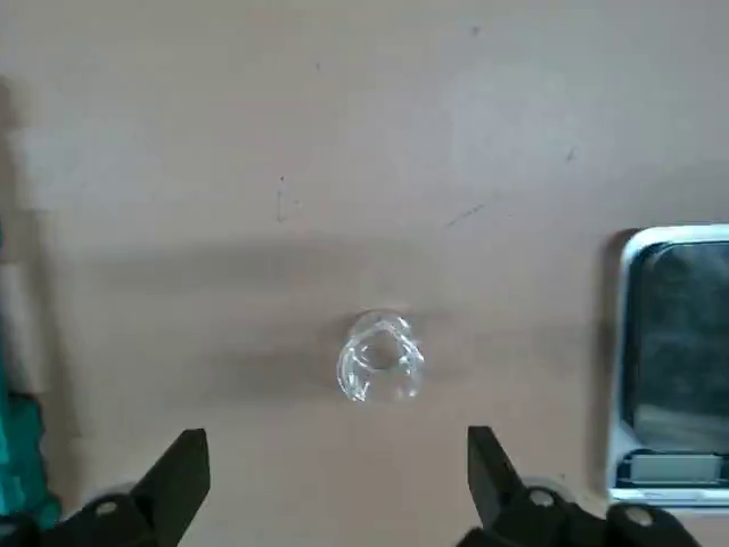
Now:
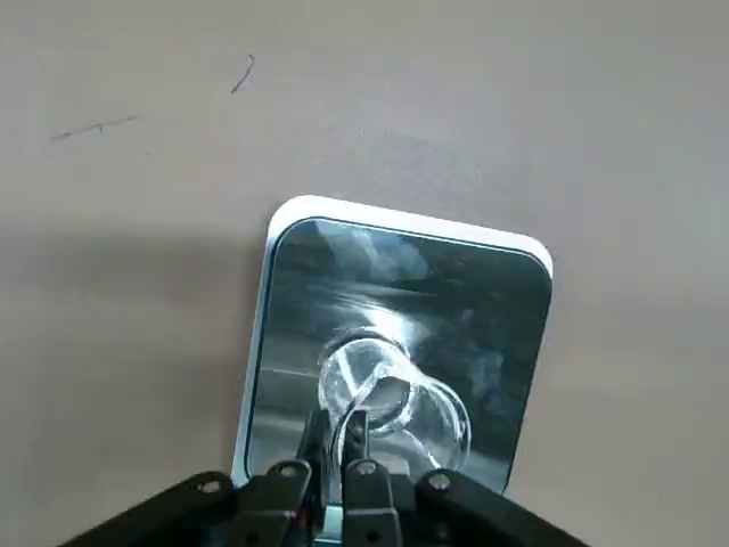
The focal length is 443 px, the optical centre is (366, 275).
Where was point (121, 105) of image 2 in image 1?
[493, 192]
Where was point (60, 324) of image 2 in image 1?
[468, 354]
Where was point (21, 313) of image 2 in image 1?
[441, 352]
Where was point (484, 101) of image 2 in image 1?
out of view
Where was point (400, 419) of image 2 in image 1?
out of view
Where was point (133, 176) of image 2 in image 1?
[507, 240]
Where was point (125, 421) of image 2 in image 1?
[519, 416]
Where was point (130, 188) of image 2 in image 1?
[505, 249]
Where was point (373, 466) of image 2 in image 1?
on the gripper
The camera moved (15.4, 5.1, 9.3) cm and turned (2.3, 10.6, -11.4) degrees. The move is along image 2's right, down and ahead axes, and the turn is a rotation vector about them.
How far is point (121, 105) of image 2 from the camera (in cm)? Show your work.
In image 1: (493, 192)
Lens distortion: small
Without the rotation = (493, 192) rotated by (-2.3, -10.6, 11.4) degrees = (419, 231)
Parallax in x = 419 − 121 = 298 px
Pixels from centre = 419 − 366 = 53 px
Depth = (focal length × move right − pixels from centre × move ahead) / parallax = (443 × 15.4 − 53 × 9.3) / 298 = (6822.2 − 492.9) / 298 = 6329.3 / 298 = 21.2 cm
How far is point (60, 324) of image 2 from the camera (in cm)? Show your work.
In image 1: (468, 354)
Lens distortion: small
Without the rotation = (468, 354) rotated by (-2.3, -10.6, 11.4) degrees = (366, 381)
Parallax in x = 366 − 60 = 306 px
Pixels from centre = 366 − 366 = 0 px
Depth = (focal length × move right − pixels from centre × move ahead) / parallax = (443 × 15.4 − 0 × 9.3) / 306 = (6822.2 − 0) / 306 = 6822.2 / 306 = 22.3 cm
